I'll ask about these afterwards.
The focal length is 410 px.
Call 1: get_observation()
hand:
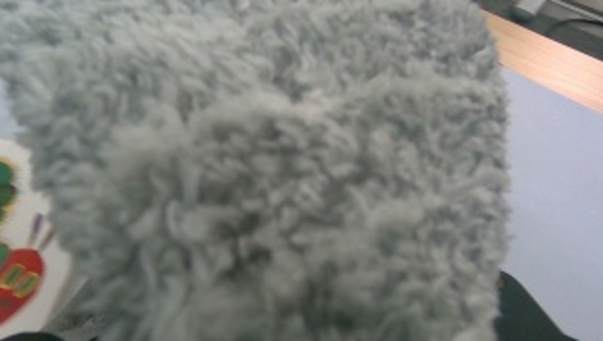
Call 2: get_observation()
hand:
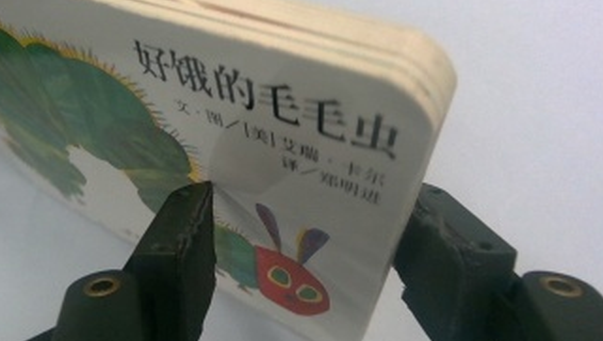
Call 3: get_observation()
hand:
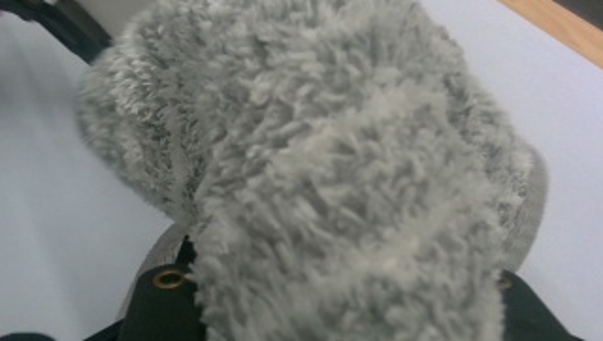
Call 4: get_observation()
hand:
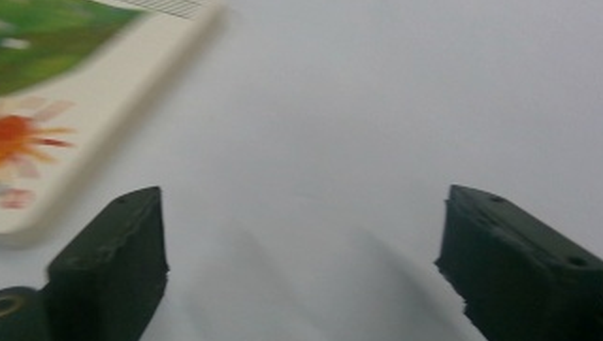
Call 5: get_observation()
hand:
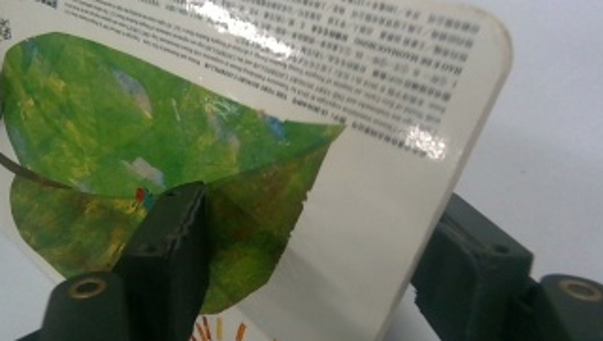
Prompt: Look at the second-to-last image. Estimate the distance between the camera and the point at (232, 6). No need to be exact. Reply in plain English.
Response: The camera's distance to the point at (232, 6) comes out to 19 cm.

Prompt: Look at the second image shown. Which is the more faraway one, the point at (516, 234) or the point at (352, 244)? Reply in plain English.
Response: When the point at (516, 234) and the point at (352, 244) are compared by camera distance, the farther is the point at (516, 234).

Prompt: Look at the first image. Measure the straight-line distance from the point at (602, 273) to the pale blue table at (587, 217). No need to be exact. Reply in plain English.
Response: A straight line from the point at (602, 273) to the pale blue table at (587, 217) would be 4 cm long.

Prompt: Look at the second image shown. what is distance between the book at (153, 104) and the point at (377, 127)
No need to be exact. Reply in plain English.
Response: The book at (153, 104) and the point at (377, 127) are 5 cm apart.

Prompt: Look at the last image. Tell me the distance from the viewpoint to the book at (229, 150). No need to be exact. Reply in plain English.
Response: Seen from the camera, the book at (229, 150) lies at a depth of 8 cm.

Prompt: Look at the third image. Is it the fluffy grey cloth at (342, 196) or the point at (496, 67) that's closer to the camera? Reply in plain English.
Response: Out of the fluffy grey cloth at (342, 196) and the point at (496, 67), closest to the camera is the fluffy grey cloth at (342, 196).

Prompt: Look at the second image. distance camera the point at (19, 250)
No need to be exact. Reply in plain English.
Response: The camera is separated from the point at (19, 250) by 18 cm.

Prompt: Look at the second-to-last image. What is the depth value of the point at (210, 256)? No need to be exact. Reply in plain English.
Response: In camera coordinates, the point at (210, 256) has a depth of 11 cm.

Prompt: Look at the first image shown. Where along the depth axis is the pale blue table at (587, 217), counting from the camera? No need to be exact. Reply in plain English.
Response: The camera sees the pale blue table at (587, 217) at a depth of 28 cm.

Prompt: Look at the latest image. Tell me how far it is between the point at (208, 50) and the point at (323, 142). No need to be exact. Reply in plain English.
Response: The point at (323, 142) lies at a distance from the point at (208, 50) of about 3 cm.

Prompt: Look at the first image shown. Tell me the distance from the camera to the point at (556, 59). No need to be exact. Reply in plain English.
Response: The estimated depth of the point at (556, 59) from the camera is 40 cm.

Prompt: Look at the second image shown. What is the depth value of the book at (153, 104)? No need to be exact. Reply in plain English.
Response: Seen from the camera, the book at (153, 104) lies at a depth of 8 cm.

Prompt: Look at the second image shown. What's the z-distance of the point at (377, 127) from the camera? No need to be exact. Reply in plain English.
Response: From the lens, the point at (377, 127) is about 6 cm away.

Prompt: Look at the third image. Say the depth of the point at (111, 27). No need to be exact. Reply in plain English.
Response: From where the picture was taken, the point at (111, 27) is about 21 cm away.

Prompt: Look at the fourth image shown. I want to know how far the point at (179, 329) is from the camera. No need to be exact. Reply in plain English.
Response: The distance between the lens and the point at (179, 329) is 10 cm.

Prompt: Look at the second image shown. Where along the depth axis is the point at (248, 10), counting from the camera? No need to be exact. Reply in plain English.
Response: Relative to the camera, the point at (248, 10) sits at a depth of 7 cm.

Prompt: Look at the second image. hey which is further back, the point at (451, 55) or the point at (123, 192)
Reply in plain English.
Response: Of the point at (451, 55) and the point at (123, 192), the more distant from the viewpoint is the point at (451, 55).

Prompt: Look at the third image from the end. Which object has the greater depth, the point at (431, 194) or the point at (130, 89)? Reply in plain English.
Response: Between the point at (431, 194) and the point at (130, 89), the one lying at greater depth is the point at (130, 89).

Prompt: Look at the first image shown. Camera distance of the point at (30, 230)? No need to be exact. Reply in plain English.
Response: The point at (30, 230) lies at roughly 23 cm from the camera.

